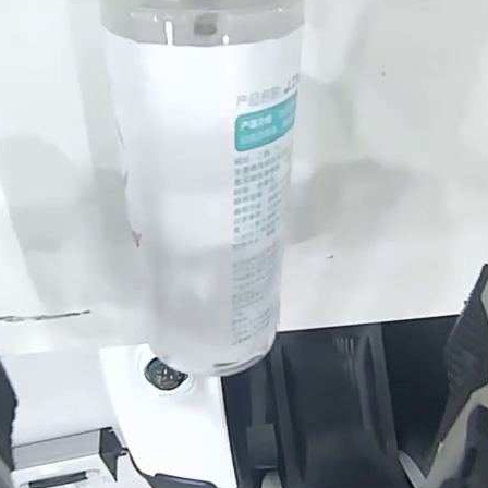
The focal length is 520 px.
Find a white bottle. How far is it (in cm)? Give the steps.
Location: (206, 22)
Opposite edges: (102, 19), (303, 19)
Apparent size = 303 − 102 = 201 px
True size ≈ 3.7 cm
Depth = focal length × true size ÷ apparent size = 520 × 3.7 ÷ 201 = 9.6 cm
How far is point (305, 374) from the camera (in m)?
0.72
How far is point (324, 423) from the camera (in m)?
0.73
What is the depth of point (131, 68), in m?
0.10
